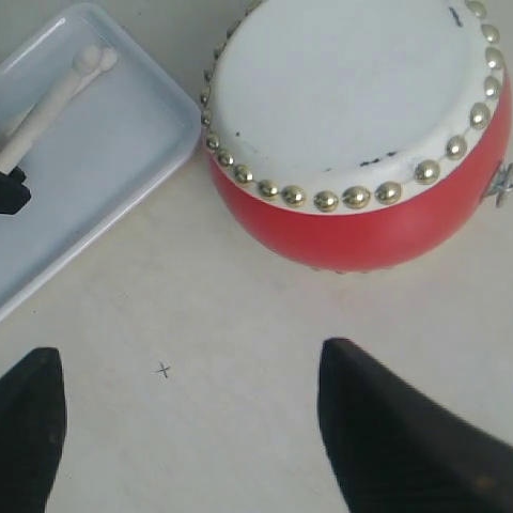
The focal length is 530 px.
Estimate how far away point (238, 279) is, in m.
0.31
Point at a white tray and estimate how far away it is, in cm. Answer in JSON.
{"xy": [125, 134], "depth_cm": 37.7}
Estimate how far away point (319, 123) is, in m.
0.21
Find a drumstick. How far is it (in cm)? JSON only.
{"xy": [94, 61], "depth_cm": 40.1}
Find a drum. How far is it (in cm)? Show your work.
Pixel: (356, 118)
Endpoints: (204, 135), (509, 135)
Size in the image = 509 - 204 = 305 px
True size ≈ 12.5 cm
Depth = focal length · true size / size in the image = 530 · 12.5 / 305 = 21.7 cm
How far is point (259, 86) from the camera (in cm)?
22.5
